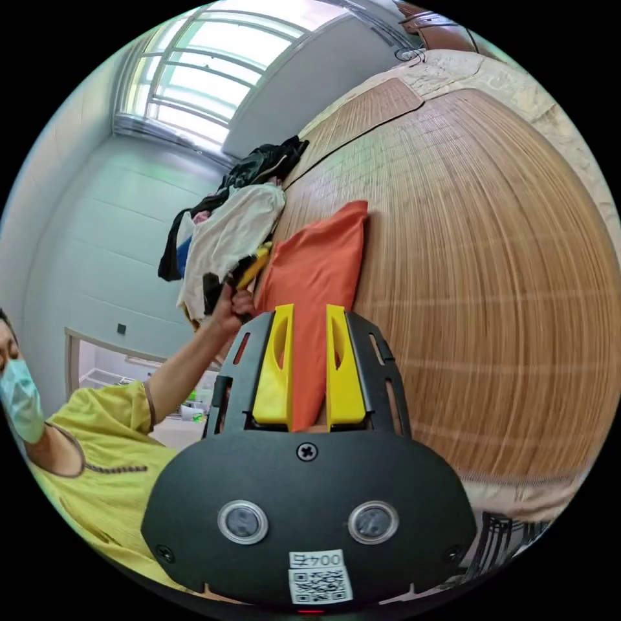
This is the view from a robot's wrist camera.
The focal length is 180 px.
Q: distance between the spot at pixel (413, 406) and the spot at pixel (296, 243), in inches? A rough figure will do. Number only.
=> 15
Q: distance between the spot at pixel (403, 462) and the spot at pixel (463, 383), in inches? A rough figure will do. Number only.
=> 6
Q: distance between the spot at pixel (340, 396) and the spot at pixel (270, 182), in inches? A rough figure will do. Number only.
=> 38
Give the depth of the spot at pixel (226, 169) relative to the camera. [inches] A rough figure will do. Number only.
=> 78
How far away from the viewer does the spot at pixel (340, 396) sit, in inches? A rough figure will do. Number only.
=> 3
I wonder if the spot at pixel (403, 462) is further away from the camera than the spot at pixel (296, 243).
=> No
